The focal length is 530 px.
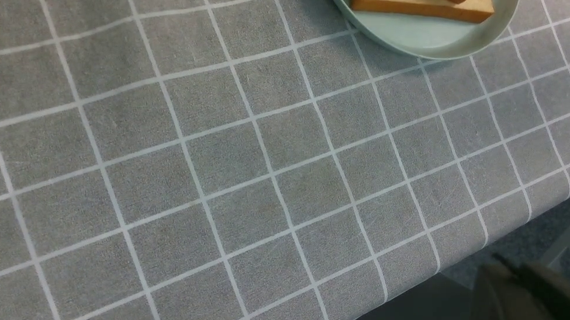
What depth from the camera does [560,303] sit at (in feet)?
0.305

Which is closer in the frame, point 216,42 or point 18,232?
point 18,232

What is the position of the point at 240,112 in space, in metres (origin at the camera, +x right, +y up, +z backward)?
(-0.029, 0.031, -0.347)

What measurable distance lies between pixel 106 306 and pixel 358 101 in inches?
8.38

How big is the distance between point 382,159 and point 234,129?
4.38 inches

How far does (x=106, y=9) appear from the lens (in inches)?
12.90

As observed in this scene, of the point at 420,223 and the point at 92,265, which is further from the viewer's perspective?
the point at 420,223

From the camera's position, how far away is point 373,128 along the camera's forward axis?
38.1 cm

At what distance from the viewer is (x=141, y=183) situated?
0.320 m

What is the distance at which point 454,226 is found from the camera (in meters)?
0.391

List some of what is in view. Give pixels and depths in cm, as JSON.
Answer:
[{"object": "plate", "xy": [429, 40], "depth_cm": 40.9}]

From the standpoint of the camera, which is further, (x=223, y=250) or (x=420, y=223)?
(x=420, y=223)

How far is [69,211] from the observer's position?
0.999 feet

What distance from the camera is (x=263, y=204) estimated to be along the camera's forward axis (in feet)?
1.129

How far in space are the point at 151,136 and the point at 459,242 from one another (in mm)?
234

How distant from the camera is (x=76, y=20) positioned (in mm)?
322

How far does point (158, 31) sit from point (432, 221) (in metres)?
0.232

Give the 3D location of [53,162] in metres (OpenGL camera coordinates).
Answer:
(-0.131, -0.002, -0.305)
